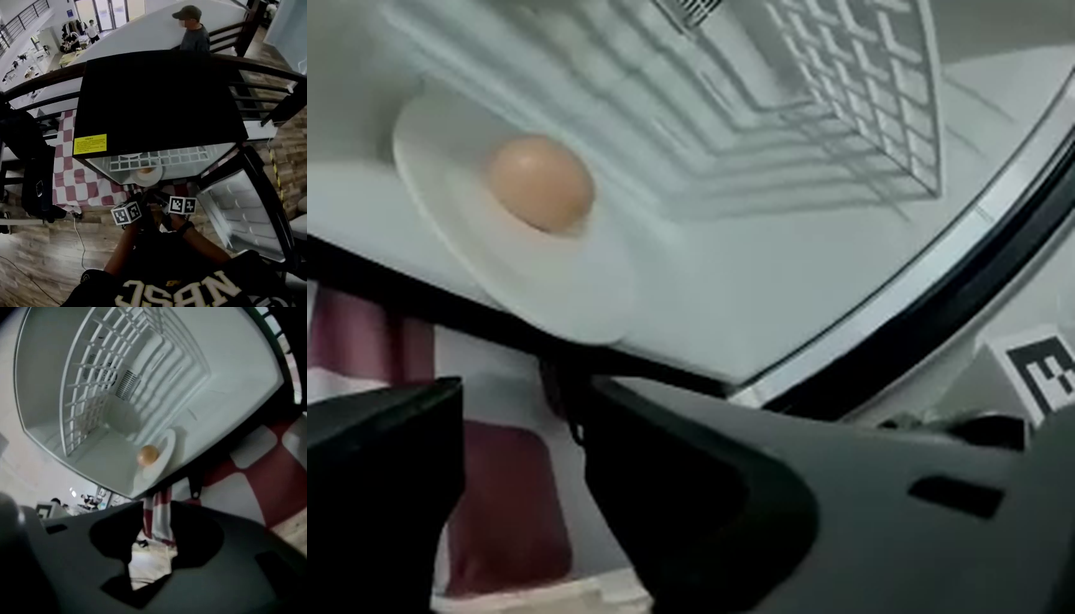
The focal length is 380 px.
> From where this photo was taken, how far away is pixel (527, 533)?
approximately 15.5 cm
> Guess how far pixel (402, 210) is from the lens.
approximately 10.7 cm
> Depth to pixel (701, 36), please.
approximately 28.9 cm
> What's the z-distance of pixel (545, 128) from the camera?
approximately 28.2 cm
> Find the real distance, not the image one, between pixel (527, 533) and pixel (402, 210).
approximately 14.7 cm
